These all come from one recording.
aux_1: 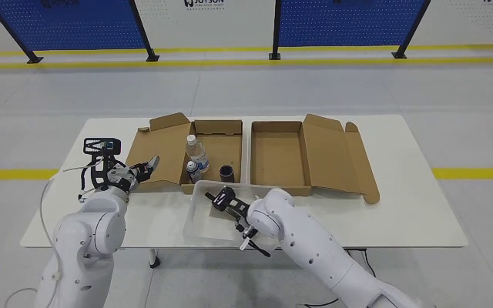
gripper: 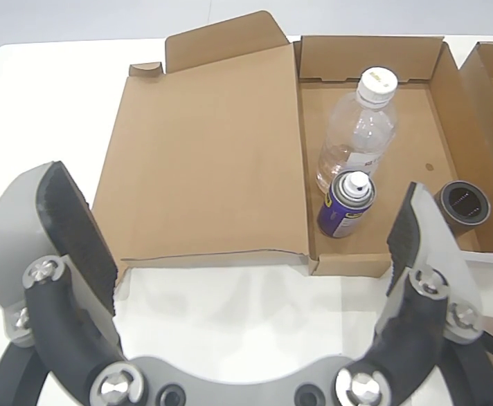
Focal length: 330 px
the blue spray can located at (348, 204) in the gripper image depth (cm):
31.9
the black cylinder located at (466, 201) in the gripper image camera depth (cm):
35.5
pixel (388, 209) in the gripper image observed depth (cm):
41.7
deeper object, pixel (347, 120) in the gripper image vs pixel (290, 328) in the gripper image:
pixel (290, 328) in the gripper image
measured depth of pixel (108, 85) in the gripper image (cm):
51.4
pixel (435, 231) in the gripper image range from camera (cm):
10.0
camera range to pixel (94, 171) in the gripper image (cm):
45.2
